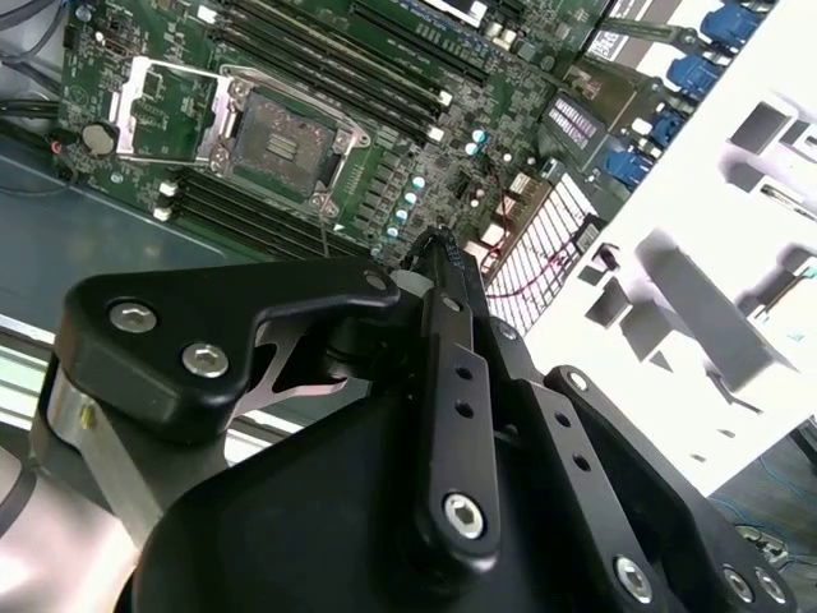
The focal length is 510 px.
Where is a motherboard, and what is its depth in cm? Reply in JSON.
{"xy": [282, 128], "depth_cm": 33.1}
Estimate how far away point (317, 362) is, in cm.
11.0
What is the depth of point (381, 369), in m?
0.113
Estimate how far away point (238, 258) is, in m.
0.379
